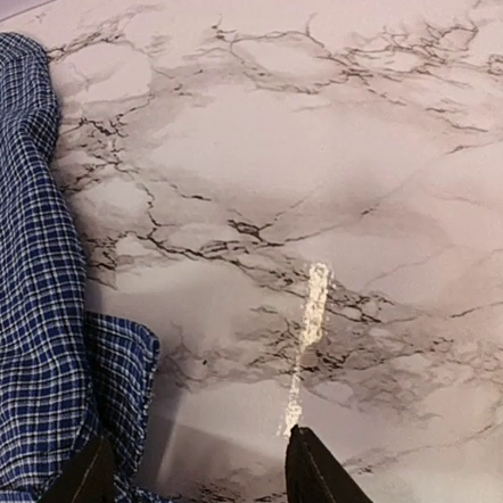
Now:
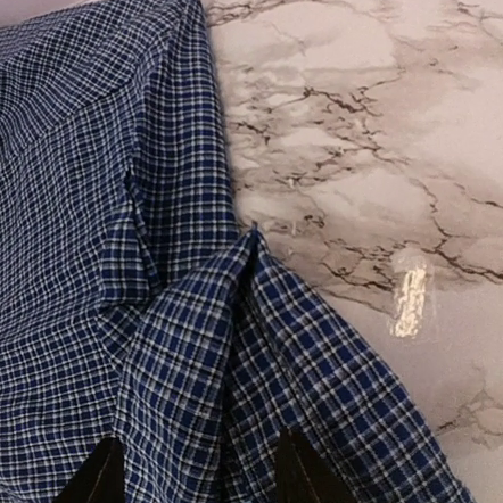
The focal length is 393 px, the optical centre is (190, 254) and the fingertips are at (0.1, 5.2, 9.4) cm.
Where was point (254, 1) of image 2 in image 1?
[67, 45]
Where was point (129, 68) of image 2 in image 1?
out of view
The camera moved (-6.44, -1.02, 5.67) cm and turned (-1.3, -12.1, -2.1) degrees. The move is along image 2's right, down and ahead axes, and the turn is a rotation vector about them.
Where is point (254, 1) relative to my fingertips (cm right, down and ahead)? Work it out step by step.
In image 1: (67, 45)
Lens distortion: too large to triangulate
Estimated depth ≈ 18.9 cm
Right of the camera ≈ 3.6 cm
Down from the camera ≈ -14.4 cm
Offset = (right, down, depth) - fingertips = (3.6, -14.4, 18.9) - (0.1, 5.2, 9.4) = (3.5, -19.6, 9.5) cm
If I closed now, would that point be between the fingertips? no
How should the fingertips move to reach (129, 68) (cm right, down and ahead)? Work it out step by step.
In image 1: out of view, so can't triangulate
Estimated depth ≈ 21.7 cm
Right of the camera ≈ -3.7 cm
Down from the camera ≈ -11.2 cm
Offset = (right, down, depth) - fingertips = (-3.7, -11.2, 21.7) - (0.1, 5.2, 9.4) = (-3.8, -16.4, 12.3) cm
If I closed now, would that point be between the fingertips? no
